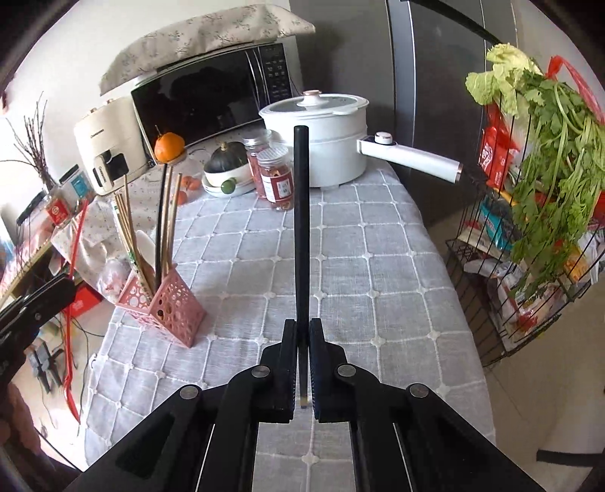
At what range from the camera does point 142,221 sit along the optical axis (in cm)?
64.4

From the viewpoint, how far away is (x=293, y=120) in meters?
0.363

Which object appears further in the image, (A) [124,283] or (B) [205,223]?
(A) [124,283]

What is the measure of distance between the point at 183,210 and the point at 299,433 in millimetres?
547

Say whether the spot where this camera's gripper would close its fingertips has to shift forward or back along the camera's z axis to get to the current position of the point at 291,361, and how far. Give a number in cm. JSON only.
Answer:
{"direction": "back", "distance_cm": 4.2}

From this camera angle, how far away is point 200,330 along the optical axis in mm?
304

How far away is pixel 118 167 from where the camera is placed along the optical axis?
50.6cm

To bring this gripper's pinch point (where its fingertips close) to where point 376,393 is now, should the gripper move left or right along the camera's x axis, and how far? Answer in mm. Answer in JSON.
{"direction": "right", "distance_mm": 23}

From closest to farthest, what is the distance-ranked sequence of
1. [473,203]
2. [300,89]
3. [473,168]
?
[473,168] < [300,89] < [473,203]

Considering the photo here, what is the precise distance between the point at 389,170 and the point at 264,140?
31.2 cm

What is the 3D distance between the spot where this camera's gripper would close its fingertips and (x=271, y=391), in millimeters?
58

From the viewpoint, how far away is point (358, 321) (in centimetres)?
28.4

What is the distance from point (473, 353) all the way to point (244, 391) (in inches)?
11.19

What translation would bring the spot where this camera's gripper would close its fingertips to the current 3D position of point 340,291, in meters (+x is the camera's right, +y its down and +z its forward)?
(0.049, -0.002, 0.190)

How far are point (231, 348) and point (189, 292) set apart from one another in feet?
0.311

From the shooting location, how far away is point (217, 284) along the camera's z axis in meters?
0.355

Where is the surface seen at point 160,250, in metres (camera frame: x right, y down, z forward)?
(-0.162, -0.018, 0.226)

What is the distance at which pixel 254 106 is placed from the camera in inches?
22.00

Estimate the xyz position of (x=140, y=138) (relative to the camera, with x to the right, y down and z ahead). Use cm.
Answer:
(-53.4, -41.9, 53.5)

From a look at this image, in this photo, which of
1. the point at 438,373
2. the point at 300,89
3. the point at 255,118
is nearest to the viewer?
the point at 438,373

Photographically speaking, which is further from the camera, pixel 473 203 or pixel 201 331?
pixel 473 203

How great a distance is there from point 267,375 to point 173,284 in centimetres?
23.4

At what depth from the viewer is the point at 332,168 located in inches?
17.34

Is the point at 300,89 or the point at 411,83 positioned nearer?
the point at 411,83

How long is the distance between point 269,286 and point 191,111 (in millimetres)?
550

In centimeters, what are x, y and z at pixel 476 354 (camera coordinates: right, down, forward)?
(21.8, 11.1, 22.0)

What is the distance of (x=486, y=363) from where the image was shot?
370mm
